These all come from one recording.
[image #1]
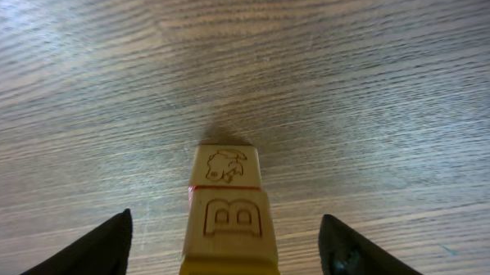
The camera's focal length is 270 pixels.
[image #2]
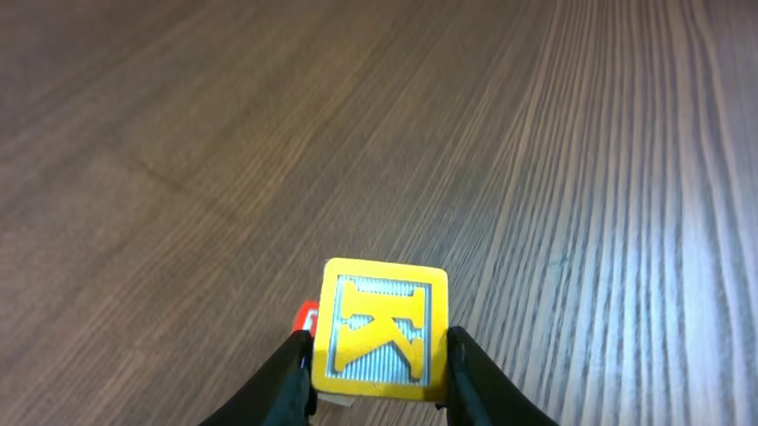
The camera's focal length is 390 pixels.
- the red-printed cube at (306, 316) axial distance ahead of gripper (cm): 4.6
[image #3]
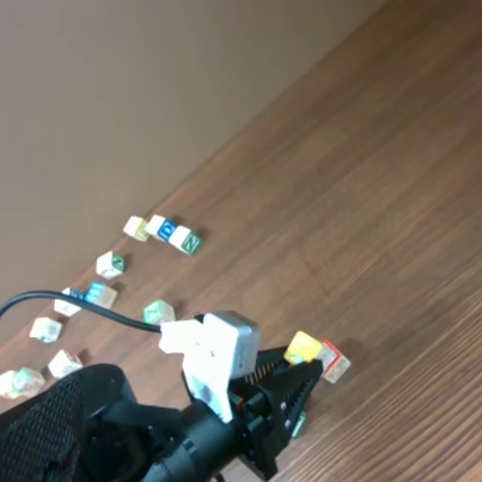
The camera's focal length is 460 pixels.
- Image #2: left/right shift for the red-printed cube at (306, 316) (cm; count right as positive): -2.8
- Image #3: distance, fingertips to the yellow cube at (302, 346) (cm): 34.1
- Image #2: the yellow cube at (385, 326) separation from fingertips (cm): 1.2
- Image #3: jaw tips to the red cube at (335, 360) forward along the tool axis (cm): 30.9
